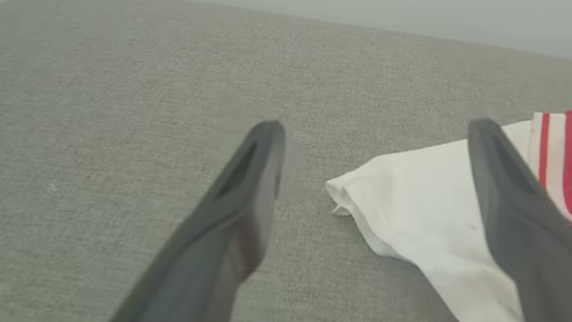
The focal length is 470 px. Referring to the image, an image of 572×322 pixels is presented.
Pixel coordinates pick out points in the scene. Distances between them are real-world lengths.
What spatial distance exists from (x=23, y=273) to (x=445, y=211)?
17.9 centimetres

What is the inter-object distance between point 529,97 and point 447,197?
0.16 meters

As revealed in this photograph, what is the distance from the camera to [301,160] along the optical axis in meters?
0.27

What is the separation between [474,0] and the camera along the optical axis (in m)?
0.53

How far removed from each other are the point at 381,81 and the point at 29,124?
21.5cm

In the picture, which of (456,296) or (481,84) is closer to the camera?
(456,296)

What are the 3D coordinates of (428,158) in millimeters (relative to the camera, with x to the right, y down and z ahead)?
(73, 0, 236)

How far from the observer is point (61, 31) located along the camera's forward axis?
15.32 inches

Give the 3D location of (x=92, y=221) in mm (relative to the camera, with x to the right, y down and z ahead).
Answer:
(-86, 26, 238)

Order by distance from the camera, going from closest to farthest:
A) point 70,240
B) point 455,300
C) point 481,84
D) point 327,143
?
1. point 455,300
2. point 70,240
3. point 327,143
4. point 481,84

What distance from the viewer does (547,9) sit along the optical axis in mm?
511

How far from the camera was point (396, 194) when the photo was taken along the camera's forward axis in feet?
0.73

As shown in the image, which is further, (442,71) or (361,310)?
(442,71)

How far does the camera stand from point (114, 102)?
30.7 centimetres

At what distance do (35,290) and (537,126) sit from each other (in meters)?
0.24

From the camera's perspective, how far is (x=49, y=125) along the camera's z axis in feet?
0.96

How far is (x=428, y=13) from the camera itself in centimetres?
55.4

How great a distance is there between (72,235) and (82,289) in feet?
0.10

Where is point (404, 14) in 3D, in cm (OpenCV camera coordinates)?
(14.7, -18.6, 56.2)

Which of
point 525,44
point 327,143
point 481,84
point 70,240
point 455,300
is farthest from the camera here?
point 525,44

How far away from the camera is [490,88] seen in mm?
329

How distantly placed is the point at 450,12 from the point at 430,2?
0.03m

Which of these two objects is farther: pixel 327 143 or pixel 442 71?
pixel 442 71
